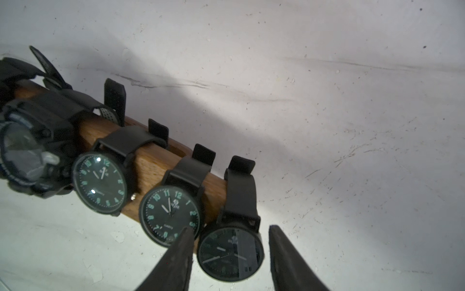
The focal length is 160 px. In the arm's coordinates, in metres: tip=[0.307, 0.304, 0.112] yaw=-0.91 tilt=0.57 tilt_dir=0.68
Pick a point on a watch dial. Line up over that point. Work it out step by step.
Watch dial: at (171, 214)
Spot straight below the gripper: (230, 235)
Error right in the picture ≈ -0.036 m
Error up in the picture ≈ 0.011 m
Picture right, in the arm's axes = (cos(yaw), sin(yaw)) = (cos(-0.91), sin(-0.91)) = (0.614, -0.790)
Picture up, in the arm's axes = (-sin(yaw), cos(yaw)) = (0.790, 0.614)
Move = error right × picture right + error up × picture up = -0.036 × (0.614, -0.790) + 0.011 × (0.790, 0.614) = (-0.013, 0.035) m
New position = tip + move = (0.307, 0.304) + (-0.013, 0.035) = (0.294, 0.339) m
Distance to move = √((-0.013)² + 0.035²) = 0.037 m
Lined up before the move (within 0.02 m)? 0.037 ≥ 0.02, so no
